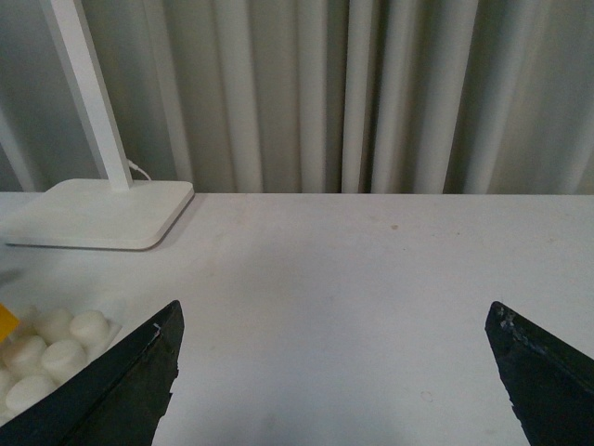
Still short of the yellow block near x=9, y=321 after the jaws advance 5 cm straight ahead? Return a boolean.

true

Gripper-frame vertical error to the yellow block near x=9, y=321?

down: 11.3 cm

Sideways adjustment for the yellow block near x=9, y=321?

left: 20.8 cm

